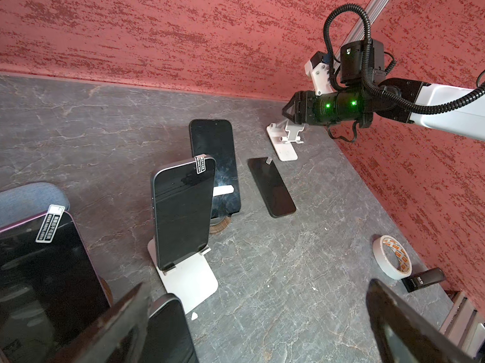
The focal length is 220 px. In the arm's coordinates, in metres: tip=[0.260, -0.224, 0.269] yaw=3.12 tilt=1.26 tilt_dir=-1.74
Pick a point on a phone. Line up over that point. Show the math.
Phone: pixel (168, 331)
Where the gripper would land: (192, 340)
Error right in the image ≈ -0.022 m
Error up in the image ≈ 0.002 m
Image right, in the arm's axes = (cos(yaw), sin(yaw)) = (cos(3.12), sin(3.12)) = (-1.000, 0.022)
Image up, in the arm's axes = (-sin(yaw), cos(yaw)) = (-0.022, -1.000)
Move = error right × image right + error up × image up = -0.022 × (-1.000, 0.022) + 0.002 × (-0.022, -1.000) = (0.022, -0.002) m
Target = tip + move = (0.260, -0.224) + (0.022, -0.002) = (0.282, -0.226) m
Distance to move = √(0.022² + (-0.002)²) = 0.022 m
Lined up before moving (within 0.02 m)? 0.022 ≥ 0.02, so no
